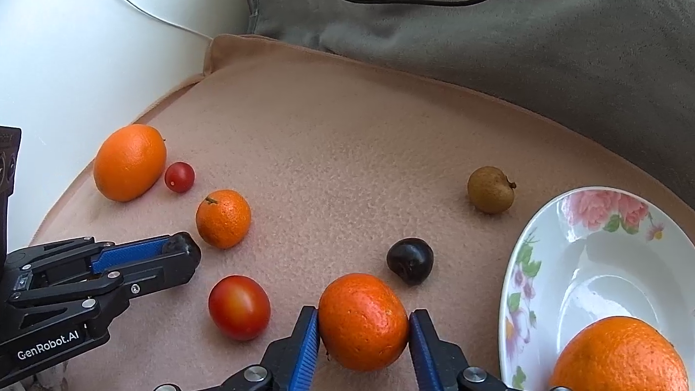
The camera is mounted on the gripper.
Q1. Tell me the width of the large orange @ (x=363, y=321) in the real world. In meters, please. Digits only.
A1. 0.034

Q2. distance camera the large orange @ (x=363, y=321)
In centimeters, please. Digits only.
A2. 10.7

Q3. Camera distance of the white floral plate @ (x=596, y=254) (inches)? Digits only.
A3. 5.5

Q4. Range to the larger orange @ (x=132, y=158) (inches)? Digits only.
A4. 7.6

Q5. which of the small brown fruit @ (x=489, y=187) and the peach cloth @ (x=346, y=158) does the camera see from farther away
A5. peach cloth

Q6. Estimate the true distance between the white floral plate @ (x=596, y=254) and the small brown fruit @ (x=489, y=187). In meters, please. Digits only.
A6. 0.079

